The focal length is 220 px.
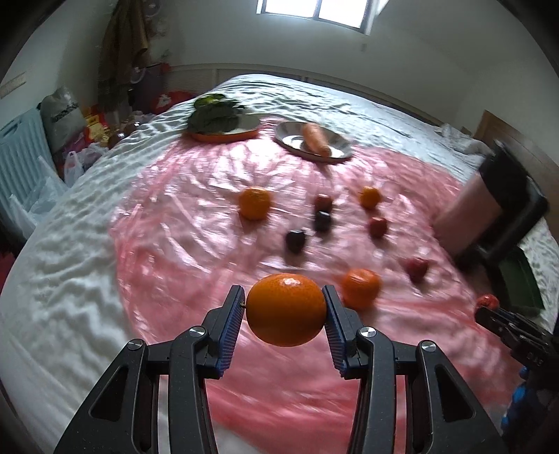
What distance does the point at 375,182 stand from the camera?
0.368 metres

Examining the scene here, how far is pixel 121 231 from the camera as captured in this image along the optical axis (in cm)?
20.8

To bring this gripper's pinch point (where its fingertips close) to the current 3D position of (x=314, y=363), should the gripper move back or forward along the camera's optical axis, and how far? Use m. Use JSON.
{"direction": "forward", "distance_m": 0.019}

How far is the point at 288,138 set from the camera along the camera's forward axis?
0.472m

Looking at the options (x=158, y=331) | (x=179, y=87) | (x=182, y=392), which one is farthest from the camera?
(x=179, y=87)

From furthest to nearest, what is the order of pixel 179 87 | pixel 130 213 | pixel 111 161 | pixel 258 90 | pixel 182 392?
pixel 179 87
pixel 258 90
pixel 111 161
pixel 130 213
pixel 182 392

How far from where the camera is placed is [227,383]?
0.422ft

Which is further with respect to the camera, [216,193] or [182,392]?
[216,193]

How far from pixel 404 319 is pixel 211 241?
0.751 feet

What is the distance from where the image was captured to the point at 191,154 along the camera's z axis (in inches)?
12.93

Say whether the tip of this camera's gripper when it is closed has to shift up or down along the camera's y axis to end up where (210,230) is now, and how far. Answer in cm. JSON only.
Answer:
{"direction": "up", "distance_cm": 4.0}

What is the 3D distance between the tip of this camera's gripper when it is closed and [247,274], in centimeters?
8.8

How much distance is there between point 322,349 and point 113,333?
0.191 metres

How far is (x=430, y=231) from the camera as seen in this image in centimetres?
32.1

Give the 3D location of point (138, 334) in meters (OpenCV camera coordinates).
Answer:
(-0.124, 0.087, 0.143)

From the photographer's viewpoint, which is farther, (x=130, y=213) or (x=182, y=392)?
(x=130, y=213)

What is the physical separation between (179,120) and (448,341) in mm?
690

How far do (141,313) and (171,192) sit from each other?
0.167m

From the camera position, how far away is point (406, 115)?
107.6cm

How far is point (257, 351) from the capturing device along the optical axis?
15.2 centimetres

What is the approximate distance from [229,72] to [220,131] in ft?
5.508

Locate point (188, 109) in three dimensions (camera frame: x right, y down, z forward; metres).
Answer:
(-0.279, -0.384, 0.527)

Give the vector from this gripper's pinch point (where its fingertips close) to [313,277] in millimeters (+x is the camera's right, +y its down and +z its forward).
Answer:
(36, 10, 95)

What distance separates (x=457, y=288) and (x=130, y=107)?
217.6cm

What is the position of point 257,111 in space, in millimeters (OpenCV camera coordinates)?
(-64, -348, 530)

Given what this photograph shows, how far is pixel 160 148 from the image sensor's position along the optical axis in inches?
13.36
